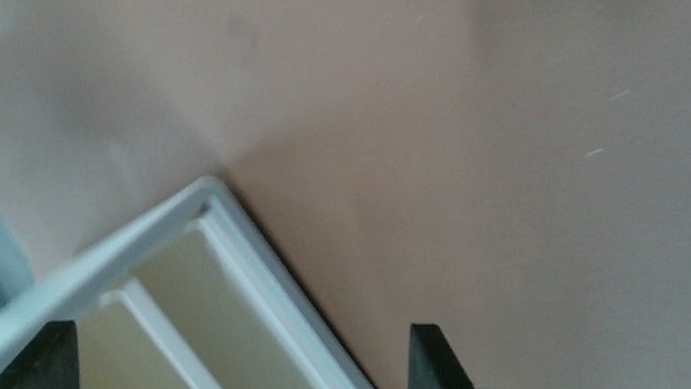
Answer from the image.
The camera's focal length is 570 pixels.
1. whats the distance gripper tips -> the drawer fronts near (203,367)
18.0 cm
